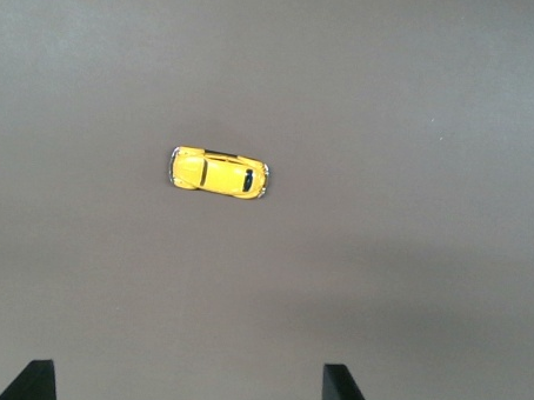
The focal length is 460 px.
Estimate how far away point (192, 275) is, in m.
0.564
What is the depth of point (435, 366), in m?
0.576
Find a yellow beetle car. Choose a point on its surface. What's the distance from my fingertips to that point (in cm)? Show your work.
Where the fingertips would meet: at (192, 373), depth ≈ 16.4 cm
Yellow beetle car: at (217, 174), depth ≈ 50.2 cm
Forward = object depth - fingertip depth = 50.2 - 16.4 = 33.8 cm
Right of the fingertips ≈ 0.4 cm
Down from the fingertips ≈ -9.6 cm
Straight-line distance = sqrt(forward^2 + right^2 + down^2) = sqrt(33.8^2 + 0.4^2 + (-9.6)^2) = 35.1 cm
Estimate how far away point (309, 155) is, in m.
0.531
